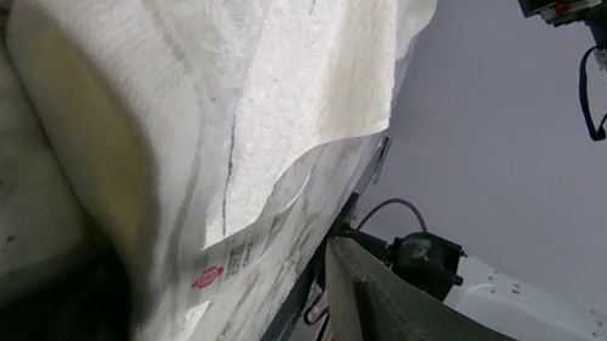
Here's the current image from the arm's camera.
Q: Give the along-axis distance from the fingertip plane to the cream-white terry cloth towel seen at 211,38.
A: 0.8 centimeters
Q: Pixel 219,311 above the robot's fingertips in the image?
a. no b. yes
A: a
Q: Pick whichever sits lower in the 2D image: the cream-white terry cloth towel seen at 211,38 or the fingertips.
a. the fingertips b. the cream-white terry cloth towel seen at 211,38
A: a
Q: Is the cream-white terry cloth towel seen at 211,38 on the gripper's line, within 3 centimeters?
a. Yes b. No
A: b
